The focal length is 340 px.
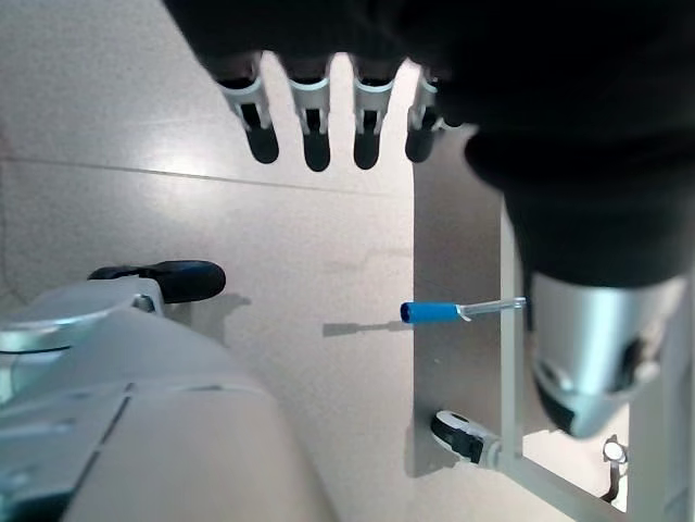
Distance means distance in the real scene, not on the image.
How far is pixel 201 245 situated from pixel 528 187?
2.001ft

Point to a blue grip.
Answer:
(431, 312)

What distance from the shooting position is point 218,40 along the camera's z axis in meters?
0.075

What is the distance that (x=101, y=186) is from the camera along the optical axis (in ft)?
1.745

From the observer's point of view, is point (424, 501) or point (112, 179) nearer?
point (112, 179)

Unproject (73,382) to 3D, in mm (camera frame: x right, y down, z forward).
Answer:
(-115, 43, 140)

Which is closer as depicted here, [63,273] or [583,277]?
[583,277]

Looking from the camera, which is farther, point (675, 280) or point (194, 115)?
point (194, 115)

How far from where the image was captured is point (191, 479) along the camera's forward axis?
0.096 meters

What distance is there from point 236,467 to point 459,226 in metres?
0.901

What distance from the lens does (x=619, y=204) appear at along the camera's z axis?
65 mm

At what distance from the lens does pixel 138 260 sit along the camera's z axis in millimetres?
557

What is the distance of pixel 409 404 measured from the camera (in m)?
0.834

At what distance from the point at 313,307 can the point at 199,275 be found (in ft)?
0.743

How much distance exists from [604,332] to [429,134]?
0.114m

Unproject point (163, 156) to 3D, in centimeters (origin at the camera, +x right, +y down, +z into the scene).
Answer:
(-31.7, -20.7, 56.9)

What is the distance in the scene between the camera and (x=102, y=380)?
142 millimetres

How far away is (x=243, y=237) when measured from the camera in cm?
63.1
